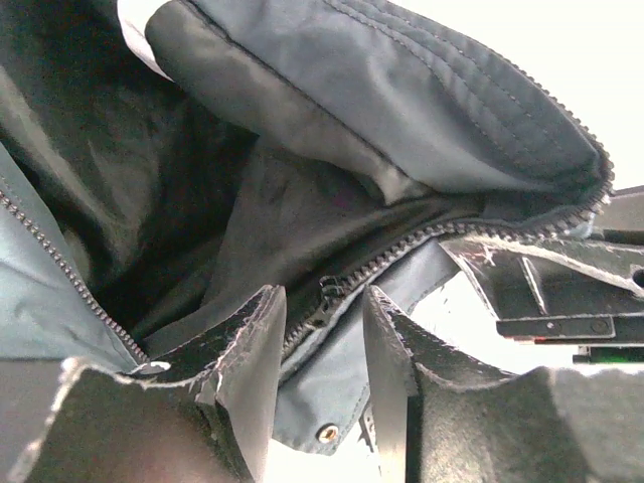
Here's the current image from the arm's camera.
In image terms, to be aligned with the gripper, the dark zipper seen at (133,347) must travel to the right.
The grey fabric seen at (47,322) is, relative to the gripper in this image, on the left.
